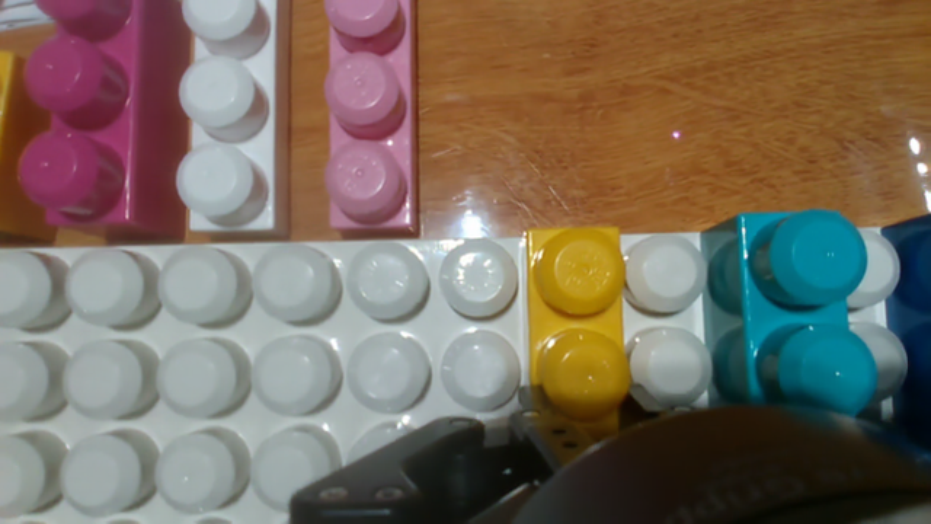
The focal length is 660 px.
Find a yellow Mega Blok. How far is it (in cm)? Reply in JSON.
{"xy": [579, 370], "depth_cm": 18.2}
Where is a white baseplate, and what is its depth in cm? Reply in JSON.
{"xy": [438, 325], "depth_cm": 23.2}
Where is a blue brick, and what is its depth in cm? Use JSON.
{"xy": [787, 256], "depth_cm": 18.3}
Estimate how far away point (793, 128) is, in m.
0.26
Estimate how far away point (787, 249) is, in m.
0.18
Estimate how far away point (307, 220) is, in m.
0.26
